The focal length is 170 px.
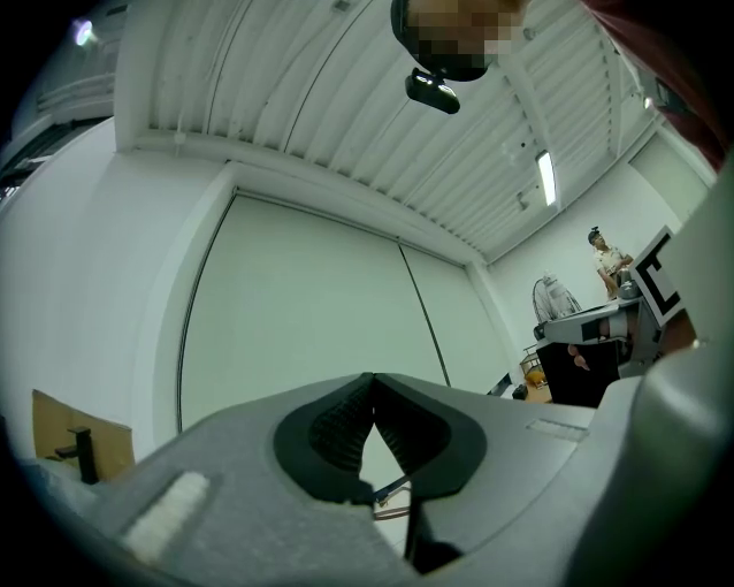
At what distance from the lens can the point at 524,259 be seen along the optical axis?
270.4cm

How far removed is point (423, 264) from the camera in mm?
2080

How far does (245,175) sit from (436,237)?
2233 millimetres

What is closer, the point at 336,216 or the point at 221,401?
the point at 221,401

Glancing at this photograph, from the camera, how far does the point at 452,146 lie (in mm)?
1329

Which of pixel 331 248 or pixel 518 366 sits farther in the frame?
pixel 518 366

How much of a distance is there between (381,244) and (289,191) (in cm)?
101.2

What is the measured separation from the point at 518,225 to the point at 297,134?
3751 millimetres

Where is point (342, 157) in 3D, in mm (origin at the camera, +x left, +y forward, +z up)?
(232, 1341, 1264)

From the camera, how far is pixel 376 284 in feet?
4.623

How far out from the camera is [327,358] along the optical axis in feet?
2.971

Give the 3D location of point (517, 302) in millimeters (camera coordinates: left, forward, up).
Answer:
(-2902, 2729, -186)

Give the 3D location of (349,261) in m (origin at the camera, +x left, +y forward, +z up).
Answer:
(0.143, 1.368, 0.255)

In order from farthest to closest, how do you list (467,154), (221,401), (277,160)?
(467,154) > (277,160) > (221,401)

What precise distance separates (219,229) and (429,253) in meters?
2.364

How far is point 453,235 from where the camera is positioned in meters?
2.549

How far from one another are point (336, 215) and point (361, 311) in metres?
0.982

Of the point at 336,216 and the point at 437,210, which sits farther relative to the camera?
the point at 437,210

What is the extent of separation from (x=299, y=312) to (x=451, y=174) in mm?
2107

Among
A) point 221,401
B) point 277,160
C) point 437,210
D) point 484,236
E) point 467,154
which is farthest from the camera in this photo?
point 484,236

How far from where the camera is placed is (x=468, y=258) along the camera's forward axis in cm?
277.2

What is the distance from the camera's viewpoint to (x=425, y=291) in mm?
1763

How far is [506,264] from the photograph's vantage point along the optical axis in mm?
2951
